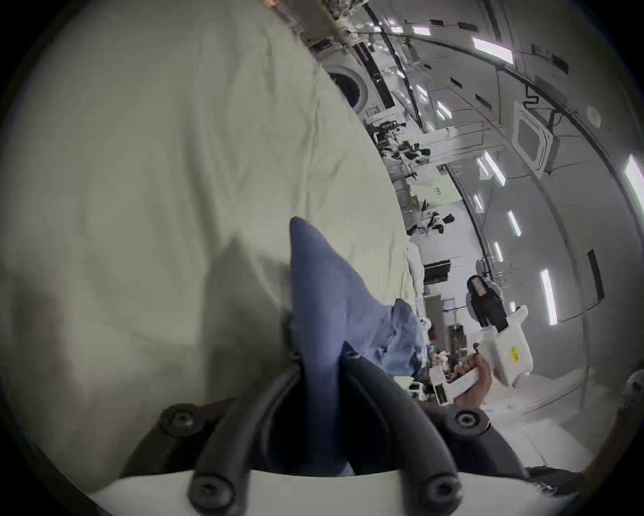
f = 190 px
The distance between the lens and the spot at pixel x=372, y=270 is 37 cm.
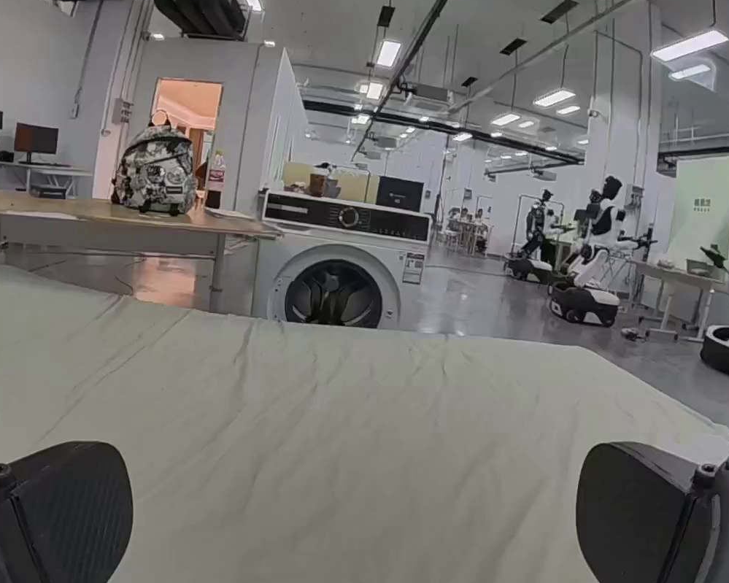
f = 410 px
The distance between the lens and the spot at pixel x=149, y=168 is 114 cm.
